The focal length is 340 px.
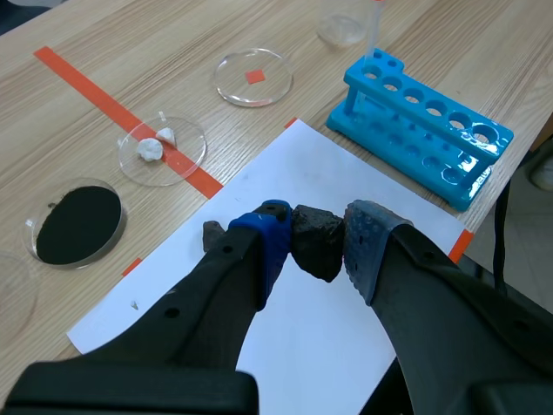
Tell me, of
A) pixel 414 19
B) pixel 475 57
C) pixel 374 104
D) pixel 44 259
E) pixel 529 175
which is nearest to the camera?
pixel 44 259

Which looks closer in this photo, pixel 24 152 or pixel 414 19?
pixel 24 152

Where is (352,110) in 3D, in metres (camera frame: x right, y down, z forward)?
(0.080, -0.102, 0.360)

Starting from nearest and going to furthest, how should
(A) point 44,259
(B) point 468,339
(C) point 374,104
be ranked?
(B) point 468,339 < (A) point 44,259 < (C) point 374,104

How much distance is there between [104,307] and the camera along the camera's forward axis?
281mm

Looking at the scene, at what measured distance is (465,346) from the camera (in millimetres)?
77

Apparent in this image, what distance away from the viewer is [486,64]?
424mm

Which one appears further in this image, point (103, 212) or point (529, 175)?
point (529, 175)

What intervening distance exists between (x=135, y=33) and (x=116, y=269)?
12.74 inches

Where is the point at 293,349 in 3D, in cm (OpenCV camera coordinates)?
(1.4, 11.1, 26.6)

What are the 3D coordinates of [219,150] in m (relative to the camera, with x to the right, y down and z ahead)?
(-0.060, -0.060, 0.360)

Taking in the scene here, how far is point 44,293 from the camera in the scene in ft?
0.94

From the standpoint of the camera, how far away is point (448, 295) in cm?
8.4

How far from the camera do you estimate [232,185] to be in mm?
339

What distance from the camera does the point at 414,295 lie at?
0.10m

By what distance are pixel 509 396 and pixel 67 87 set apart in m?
0.48

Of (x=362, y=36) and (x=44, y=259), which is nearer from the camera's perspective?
(x=44, y=259)

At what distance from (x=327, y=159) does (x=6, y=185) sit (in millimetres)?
321

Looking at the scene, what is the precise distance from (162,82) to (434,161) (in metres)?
0.32

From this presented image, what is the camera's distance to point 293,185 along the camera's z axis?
0.34 meters

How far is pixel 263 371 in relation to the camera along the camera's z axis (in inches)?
10.17

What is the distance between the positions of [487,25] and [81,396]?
0.58 metres

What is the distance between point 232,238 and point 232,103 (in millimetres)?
308
